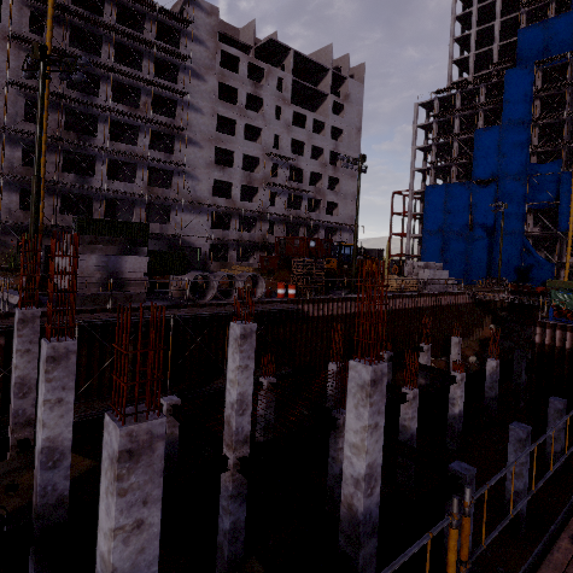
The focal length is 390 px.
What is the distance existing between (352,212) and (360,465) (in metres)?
58.8

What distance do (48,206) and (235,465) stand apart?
3467cm

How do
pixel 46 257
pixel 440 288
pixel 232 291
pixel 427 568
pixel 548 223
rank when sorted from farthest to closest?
pixel 548 223, pixel 440 288, pixel 46 257, pixel 232 291, pixel 427 568

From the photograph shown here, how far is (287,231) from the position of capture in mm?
65922

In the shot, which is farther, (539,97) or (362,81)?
(362,81)

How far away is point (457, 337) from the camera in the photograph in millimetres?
32296

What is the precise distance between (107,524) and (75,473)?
24.1 feet

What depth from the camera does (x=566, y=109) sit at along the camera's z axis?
49.1 meters

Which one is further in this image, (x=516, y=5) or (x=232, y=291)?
(x=516, y=5)

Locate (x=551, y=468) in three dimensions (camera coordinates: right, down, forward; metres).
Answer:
(3.08, 2.09, 4.51)

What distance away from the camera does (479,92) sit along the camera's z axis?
5996cm

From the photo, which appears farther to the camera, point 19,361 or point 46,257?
point 46,257

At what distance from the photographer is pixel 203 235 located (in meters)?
47.3

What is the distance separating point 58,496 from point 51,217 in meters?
34.5

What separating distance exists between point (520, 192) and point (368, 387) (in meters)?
56.5

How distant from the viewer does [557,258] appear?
50.8m

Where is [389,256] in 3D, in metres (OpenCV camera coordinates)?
(19.61, -5.94, 72.17)

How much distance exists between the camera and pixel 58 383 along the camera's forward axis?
359 inches

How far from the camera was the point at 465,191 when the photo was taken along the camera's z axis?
58.6 meters

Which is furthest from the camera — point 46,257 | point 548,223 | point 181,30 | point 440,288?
point 548,223

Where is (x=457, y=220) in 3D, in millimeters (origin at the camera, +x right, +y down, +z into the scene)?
(27464, -10738, 59689)

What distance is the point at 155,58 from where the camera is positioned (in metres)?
39.5

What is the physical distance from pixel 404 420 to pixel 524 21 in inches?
2697
